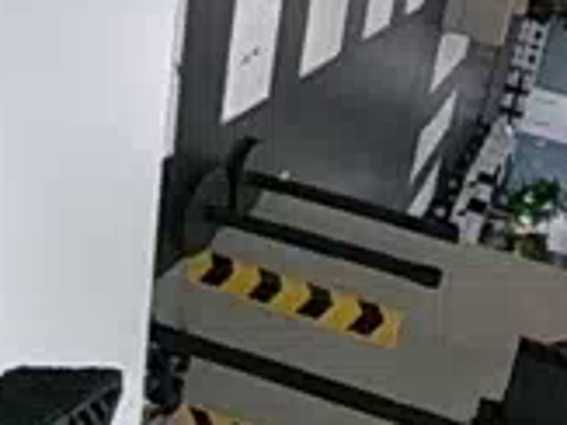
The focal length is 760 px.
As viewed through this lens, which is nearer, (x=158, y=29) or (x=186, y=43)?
(x=158, y=29)

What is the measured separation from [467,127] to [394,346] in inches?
351.64

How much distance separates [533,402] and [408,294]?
110.2cm

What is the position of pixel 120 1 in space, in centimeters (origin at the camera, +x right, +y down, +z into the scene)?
(-12.3, -16.2, 59.4)

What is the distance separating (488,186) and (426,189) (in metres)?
2.34

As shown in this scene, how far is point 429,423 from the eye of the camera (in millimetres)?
1754

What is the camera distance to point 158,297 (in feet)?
8.83

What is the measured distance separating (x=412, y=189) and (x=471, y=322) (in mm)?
4967

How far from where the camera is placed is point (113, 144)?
651mm

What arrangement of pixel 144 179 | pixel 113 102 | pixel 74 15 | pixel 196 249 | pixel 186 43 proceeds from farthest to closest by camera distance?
pixel 196 249
pixel 186 43
pixel 144 179
pixel 113 102
pixel 74 15

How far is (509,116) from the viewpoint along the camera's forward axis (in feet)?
49.72

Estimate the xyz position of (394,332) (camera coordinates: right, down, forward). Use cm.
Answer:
(39.3, 41.6, 263.3)

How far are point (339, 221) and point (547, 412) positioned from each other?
174.0cm

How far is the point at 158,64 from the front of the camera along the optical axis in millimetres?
674

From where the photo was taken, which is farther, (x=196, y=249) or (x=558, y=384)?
(x=196, y=249)

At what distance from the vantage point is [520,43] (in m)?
14.77

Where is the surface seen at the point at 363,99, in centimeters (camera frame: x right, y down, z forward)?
(49.7, -69.3, 457.6)

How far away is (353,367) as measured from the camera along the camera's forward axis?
2.75m

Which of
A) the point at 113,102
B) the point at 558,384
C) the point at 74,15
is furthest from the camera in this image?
the point at 558,384

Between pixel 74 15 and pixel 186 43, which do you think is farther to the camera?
pixel 186 43

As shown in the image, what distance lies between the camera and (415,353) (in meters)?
2.65

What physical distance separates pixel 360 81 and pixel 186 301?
2.02 m

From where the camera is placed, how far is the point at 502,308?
2.81m
